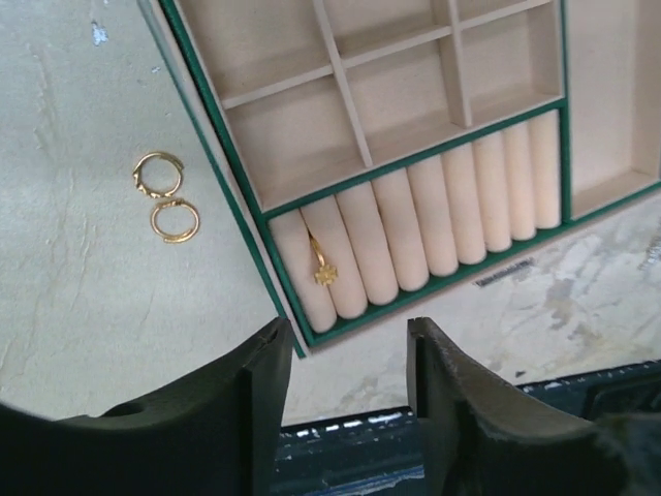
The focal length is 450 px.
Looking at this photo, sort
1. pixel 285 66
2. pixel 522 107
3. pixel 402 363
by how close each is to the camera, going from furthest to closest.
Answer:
pixel 402 363
pixel 522 107
pixel 285 66

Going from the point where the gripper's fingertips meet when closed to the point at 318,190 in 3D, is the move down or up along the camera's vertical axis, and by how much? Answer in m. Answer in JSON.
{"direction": "up", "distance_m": 0.049}

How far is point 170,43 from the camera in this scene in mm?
143

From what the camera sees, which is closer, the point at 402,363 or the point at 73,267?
the point at 73,267

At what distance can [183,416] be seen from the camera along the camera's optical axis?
0.227 ft

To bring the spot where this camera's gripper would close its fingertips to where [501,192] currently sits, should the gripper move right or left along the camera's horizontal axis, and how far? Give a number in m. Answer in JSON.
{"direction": "right", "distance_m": 0.073}

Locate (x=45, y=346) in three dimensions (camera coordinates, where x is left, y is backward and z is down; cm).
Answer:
(14.1, -23.6, 4.9)

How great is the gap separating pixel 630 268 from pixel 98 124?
37.4cm

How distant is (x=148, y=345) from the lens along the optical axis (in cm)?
25.1

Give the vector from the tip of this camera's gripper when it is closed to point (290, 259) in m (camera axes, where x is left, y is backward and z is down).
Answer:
(0.025, -0.041, -0.021)

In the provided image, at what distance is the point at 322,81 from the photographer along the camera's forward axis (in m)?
0.173

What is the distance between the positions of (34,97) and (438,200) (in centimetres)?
17.3

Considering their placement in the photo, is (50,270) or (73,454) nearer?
(73,454)

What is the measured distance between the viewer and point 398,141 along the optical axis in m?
0.193

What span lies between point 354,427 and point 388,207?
0.624ft

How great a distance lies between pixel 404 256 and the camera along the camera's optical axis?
20.5 cm

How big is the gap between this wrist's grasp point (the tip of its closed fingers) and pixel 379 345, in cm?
15.4

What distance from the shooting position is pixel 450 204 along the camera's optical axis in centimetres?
20.2

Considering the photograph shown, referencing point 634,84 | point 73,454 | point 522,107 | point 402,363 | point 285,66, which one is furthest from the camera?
point 402,363

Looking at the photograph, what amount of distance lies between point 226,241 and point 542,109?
167mm

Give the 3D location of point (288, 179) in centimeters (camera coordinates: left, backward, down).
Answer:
(1.7, -18.8, -2.8)

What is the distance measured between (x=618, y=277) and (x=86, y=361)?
14.67 inches

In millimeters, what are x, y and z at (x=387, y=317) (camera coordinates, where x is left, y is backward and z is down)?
(-28, -211, 33)

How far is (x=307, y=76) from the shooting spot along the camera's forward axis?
163 mm

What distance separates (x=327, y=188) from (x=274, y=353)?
0.267ft

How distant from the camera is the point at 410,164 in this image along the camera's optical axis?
185 mm

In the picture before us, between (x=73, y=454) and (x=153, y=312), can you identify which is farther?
(x=153, y=312)
